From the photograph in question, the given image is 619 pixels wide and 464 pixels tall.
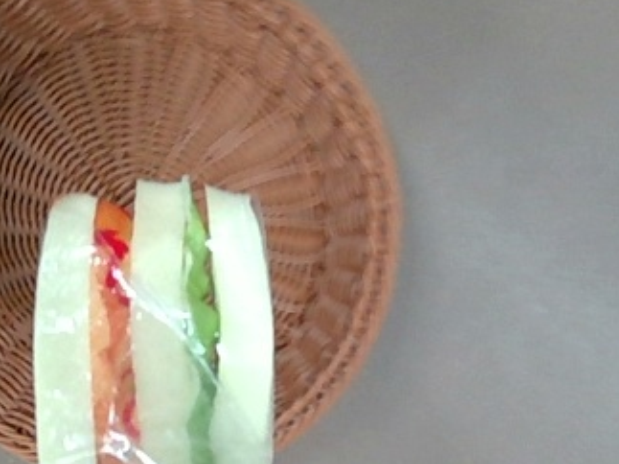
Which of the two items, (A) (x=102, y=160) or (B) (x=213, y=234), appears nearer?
(B) (x=213, y=234)

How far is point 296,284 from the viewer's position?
0.434 metres

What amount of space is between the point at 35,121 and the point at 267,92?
133mm

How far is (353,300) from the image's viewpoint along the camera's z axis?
40.0cm

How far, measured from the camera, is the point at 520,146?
0.442m

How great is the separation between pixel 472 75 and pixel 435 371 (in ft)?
0.572

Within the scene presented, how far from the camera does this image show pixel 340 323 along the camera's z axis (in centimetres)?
40.6

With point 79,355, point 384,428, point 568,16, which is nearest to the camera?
point 79,355

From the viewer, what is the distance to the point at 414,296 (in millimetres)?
453

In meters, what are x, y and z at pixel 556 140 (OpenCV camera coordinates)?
(0.140, -0.051, 0.442)

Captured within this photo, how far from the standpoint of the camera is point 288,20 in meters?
0.383

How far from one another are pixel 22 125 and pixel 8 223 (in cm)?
5.7

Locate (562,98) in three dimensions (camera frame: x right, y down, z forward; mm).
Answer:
(142, -73, 439)

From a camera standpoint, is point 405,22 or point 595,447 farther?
point 595,447

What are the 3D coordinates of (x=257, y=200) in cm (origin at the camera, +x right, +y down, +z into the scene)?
(-3.0, -1.7, 42.9)

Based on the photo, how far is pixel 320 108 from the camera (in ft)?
1.316

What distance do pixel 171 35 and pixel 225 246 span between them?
0.299 m

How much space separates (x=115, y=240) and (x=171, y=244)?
0.011 metres

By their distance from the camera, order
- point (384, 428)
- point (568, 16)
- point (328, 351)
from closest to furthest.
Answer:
1. point (328, 351)
2. point (568, 16)
3. point (384, 428)

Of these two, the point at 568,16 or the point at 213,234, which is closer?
the point at 213,234

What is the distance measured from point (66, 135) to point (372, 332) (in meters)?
0.205

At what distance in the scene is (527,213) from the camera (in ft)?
1.465

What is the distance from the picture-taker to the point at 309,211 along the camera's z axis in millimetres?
430
